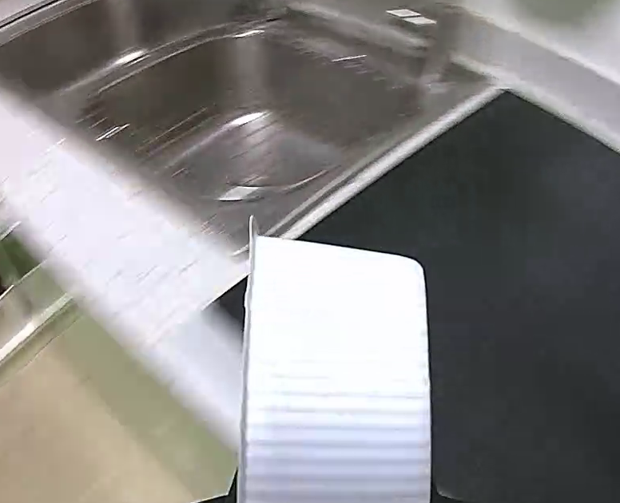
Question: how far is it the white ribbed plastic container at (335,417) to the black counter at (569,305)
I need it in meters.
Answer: 0.291

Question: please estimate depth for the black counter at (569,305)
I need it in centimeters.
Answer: 31.5

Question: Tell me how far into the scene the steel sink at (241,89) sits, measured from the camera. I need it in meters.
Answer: 0.663

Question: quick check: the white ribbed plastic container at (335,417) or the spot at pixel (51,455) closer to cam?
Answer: white ribbed plastic container at (335,417)

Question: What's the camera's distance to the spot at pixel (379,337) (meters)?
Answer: 0.096

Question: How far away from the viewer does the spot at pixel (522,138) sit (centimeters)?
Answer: 45.9

